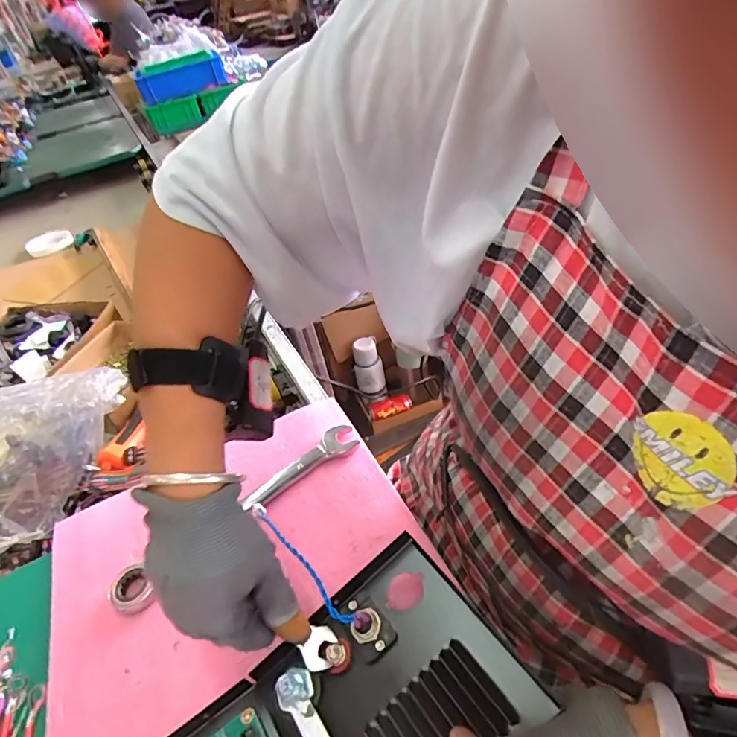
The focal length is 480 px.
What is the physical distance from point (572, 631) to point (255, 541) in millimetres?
188

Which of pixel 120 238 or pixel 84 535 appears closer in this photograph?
pixel 84 535

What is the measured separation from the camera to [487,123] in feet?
0.672

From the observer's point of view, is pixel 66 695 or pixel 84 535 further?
pixel 84 535

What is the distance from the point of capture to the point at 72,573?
15.71 inches

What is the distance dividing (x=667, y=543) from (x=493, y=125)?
0.184 meters

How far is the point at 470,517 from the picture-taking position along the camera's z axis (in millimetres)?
325

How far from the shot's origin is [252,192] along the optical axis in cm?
26.3

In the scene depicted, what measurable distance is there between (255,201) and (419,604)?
10.19 inches

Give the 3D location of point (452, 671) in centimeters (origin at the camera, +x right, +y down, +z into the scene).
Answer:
(4.7, 17.1, 27.2)

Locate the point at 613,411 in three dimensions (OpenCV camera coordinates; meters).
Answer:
(0.103, 0.018, 0.203)

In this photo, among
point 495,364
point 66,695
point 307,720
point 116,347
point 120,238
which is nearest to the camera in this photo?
point 495,364

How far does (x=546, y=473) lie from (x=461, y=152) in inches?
5.97

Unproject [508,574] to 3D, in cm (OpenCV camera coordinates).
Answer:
(8.6, 12.7, 29.7)

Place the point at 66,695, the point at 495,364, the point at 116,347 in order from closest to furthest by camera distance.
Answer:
the point at 495,364 → the point at 66,695 → the point at 116,347

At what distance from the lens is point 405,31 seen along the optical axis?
20.1 centimetres

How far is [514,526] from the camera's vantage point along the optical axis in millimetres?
300

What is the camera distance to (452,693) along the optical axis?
266mm

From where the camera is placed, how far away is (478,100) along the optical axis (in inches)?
7.88

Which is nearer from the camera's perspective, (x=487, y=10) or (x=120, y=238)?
(x=487, y=10)

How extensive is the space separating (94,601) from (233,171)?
0.339m

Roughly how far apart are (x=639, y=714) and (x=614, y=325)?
7.60 inches

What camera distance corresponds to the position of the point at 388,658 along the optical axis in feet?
0.937
